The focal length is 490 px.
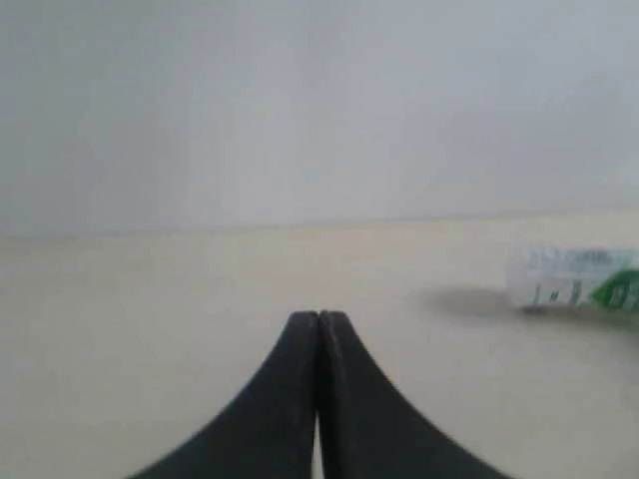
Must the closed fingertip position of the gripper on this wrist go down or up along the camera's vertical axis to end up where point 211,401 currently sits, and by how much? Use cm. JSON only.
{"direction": "down", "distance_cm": 12.1}

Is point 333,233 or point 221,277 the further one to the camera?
point 333,233

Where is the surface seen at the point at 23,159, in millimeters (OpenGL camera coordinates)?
(-373, 73, -629)

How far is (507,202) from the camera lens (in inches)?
28.27

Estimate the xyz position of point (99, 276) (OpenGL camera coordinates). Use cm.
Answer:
(-26.4, -7.2, -59.9)

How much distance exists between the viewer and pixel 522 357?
457mm

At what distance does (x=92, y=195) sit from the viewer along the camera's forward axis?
25.77 inches

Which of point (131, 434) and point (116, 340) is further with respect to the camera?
point (116, 340)

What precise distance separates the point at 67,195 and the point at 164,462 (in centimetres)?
67.1

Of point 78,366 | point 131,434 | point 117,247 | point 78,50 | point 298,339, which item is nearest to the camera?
point 298,339

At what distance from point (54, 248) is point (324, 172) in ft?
1.246

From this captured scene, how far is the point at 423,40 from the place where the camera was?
1.985 ft

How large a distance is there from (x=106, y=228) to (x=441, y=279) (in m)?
0.449

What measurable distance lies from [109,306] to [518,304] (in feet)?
1.439

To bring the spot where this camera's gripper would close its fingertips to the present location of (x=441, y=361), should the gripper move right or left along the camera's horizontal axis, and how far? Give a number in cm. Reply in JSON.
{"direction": "right", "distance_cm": 11.2}

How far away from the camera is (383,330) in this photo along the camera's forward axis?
1.625 ft

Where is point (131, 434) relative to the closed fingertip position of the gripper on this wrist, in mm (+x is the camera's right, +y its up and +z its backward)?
(-144, -134, -259)

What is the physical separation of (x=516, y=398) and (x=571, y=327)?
0.439 feet

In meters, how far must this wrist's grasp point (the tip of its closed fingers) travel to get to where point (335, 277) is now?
0.477

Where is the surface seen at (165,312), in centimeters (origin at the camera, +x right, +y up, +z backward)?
(-16.3, -10.2, -52.7)

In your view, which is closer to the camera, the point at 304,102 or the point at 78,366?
the point at 78,366

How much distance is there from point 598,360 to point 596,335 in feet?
0.136

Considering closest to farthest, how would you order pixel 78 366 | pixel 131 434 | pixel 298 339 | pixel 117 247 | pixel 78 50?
pixel 298 339 < pixel 131 434 < pixel 78 366 < pixel 78 50 < pixel 117 247

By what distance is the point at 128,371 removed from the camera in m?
0.443

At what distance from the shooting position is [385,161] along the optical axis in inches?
26.28

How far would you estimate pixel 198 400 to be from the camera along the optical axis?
1.346ft

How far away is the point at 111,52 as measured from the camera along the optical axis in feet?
1.918
